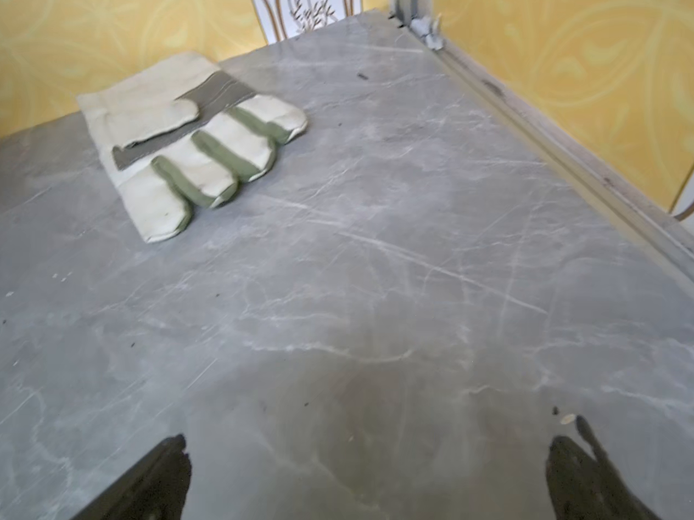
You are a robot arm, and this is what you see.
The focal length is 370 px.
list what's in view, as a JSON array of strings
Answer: ["work glove", "grey marbled surface", "yellow patterned walls", "trim strip along right wall", "dark gripper tips"]
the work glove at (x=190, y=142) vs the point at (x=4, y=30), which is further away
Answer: The point at (x=4, y=30)
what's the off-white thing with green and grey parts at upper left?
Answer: a work glove
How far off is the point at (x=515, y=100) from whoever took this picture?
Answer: 303 mm
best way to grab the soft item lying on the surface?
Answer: Pinch a fold of the fabric from above and lift gently, since it's limp and will flex.
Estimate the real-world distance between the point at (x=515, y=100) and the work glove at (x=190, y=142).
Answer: 269 mm
